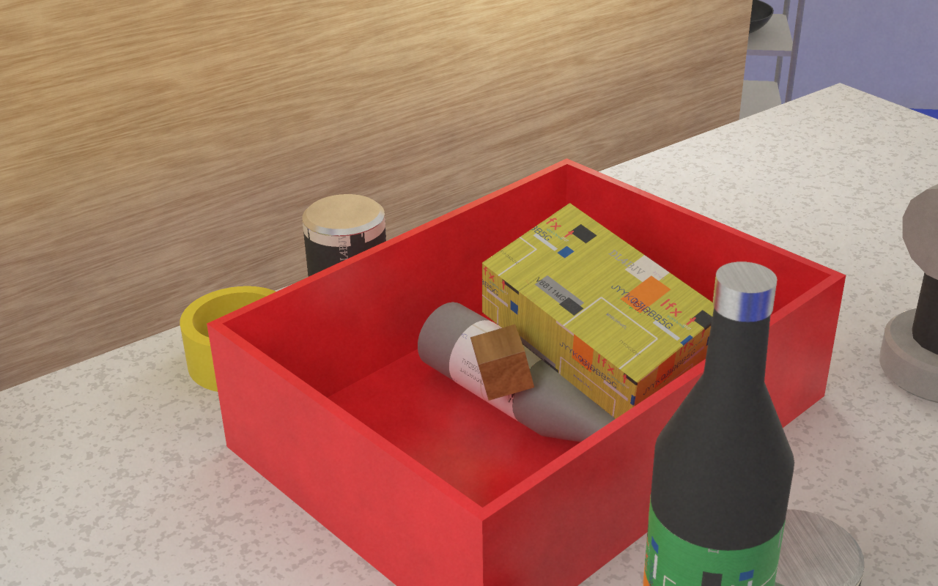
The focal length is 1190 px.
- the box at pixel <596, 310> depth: 89.8 centimetres
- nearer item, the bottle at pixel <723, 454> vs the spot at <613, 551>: the bottle at pixel <723, 454>
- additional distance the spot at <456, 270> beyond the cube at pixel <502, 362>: 16.3 centimetres
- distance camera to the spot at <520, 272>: 92.5 centimetres
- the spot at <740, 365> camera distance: 60.7 centimetres
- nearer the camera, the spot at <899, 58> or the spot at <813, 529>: the spot at <813, 529>
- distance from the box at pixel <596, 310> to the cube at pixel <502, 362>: 8.2 centimetres
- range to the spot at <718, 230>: 100.9 centimetres
